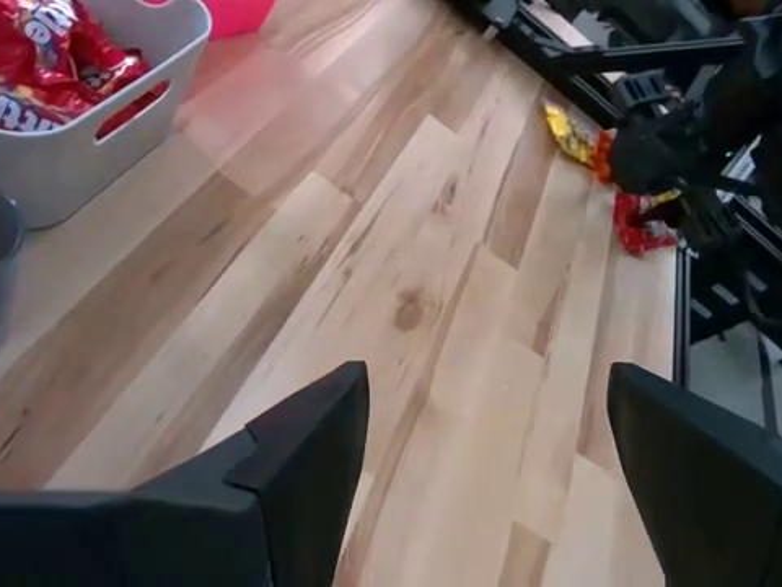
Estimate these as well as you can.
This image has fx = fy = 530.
How distant is the red candy pack @ (25, 64) from the gripper fingertips?
Answer: Approximately 10.9 inches
